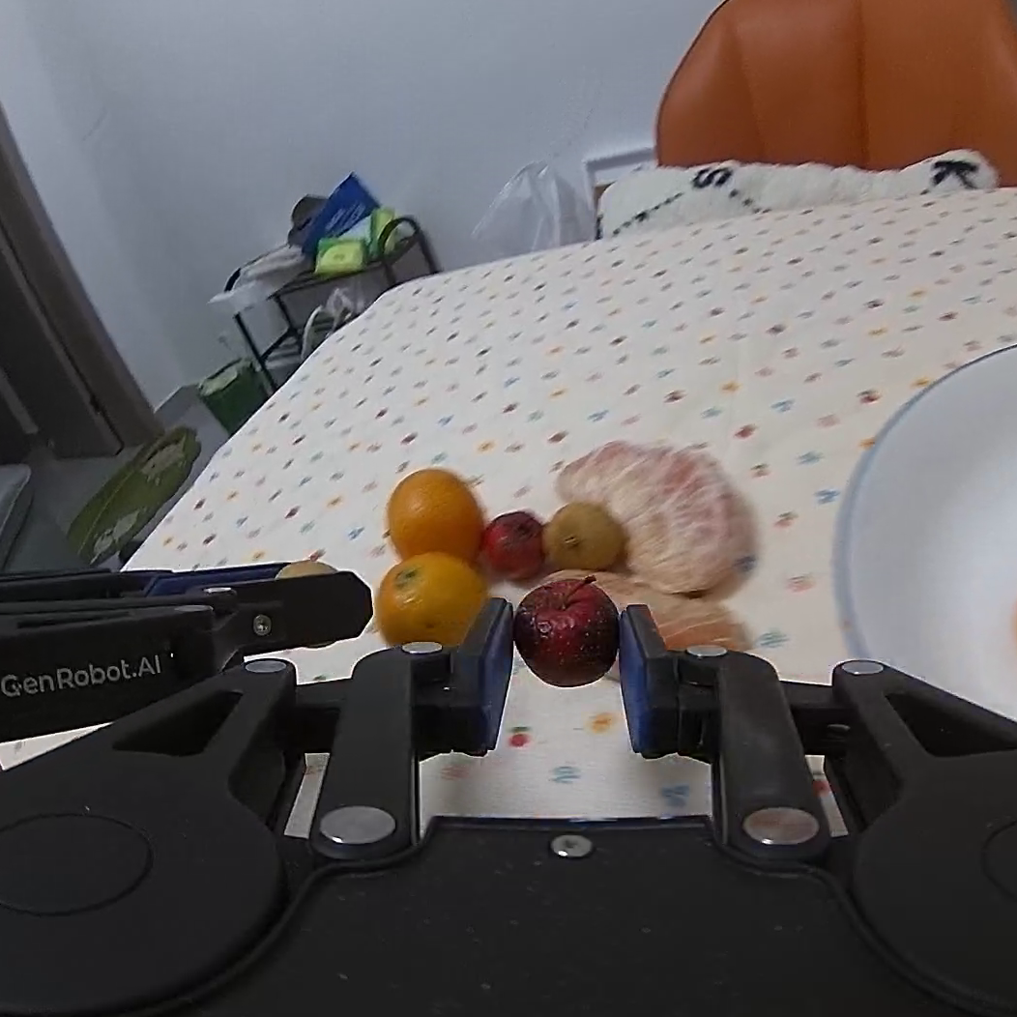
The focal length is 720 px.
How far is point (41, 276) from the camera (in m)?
2.120
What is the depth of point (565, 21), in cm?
150.8
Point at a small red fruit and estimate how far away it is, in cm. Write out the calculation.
Pixel: (514, 550)
Opposite edges: (512, 512), (512, 578)
Apparent size = 578 − 512 = 66 px
Actual size ≈ 2.4 cm
Distance = focal length × actual size / apparent size = 720 × 2.4 / 66 = 26.2 cm
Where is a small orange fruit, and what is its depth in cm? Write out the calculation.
Pixel: (434, 510)
Opposite edges: (386, 510), (483, 516)
Apparent size = √((483 − 386)² + (516 − 510)²) = 97 px
Actual size ≈ 3.7 cm
Distance = focal length × actual size / apparent size = 720 × 3.7 / 97 = 27.5 cm
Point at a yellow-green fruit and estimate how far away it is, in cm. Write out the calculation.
Pixel: (585, 537)
Opposite edges: (543, 536), (624, 536)
Apparent size = 624 − 543 = 81 px
Actual size ≈ 2.8 cm
Distance = focal length × actual size / apparent size = 720 × 2.8 / 81 = 24.9 cm
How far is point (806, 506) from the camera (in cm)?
24.9
